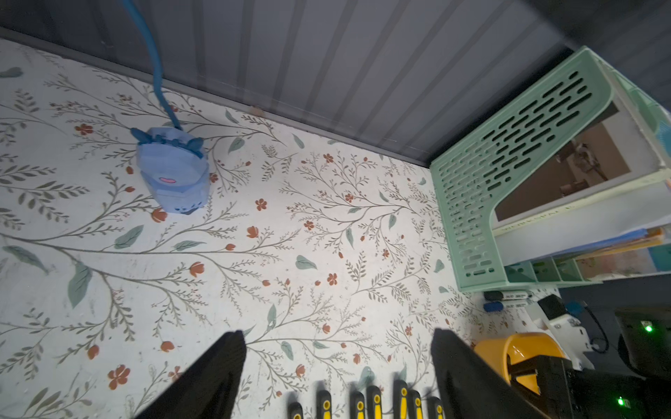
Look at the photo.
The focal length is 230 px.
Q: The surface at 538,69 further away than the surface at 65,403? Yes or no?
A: Yes.
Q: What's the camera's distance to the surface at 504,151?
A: 37.6cm.
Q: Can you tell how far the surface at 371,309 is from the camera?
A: 34.0cm.
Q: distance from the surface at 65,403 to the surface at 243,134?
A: 31.3cm.
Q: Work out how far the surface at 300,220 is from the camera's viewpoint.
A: 34.3cm.
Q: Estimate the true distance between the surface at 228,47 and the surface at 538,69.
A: 45.2cm.
